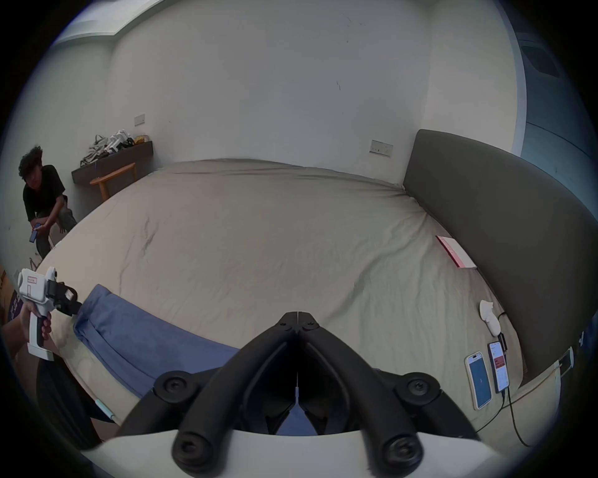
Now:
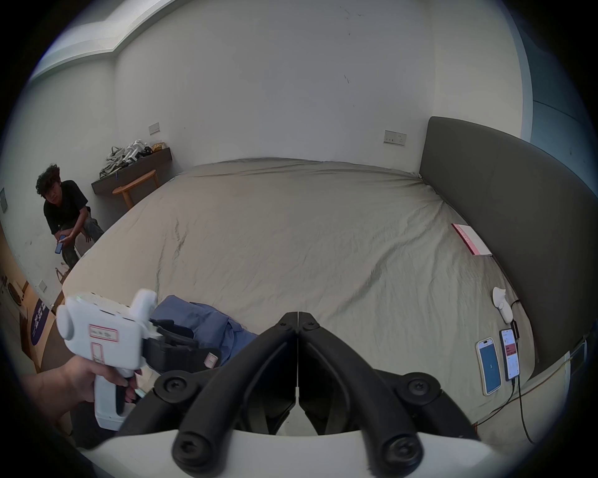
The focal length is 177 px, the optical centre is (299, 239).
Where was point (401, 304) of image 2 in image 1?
[387, 319]
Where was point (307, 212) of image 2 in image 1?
[286, 216]
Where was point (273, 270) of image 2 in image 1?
[245, 278]
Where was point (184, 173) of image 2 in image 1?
[164, 168]
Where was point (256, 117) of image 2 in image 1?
[243, 116]
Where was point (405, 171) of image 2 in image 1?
[388, 182]
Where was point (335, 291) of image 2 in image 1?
[314, 304]
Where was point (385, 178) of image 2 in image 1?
[368, 188]
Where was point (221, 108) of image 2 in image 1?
[208, 105]
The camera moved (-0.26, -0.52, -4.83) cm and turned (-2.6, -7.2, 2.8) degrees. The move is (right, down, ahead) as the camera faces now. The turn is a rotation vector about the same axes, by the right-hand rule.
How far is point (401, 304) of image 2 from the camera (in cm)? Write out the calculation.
In image 1: (387, 319)
Lens distortion: too large to triangulate
Estimated depth ≈ 36.2 cm
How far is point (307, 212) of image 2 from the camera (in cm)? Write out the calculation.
In image 1: (286, 216)
Lens distortion: small
Corrected for the turn = (286, 216) rotated by (2.6, 7.2, -2.8) degrees = (307, 208)
Disparity in y = 208 - 212 = -4 px, too small to triangulate
Estimated depth ≈ 67.8 cm
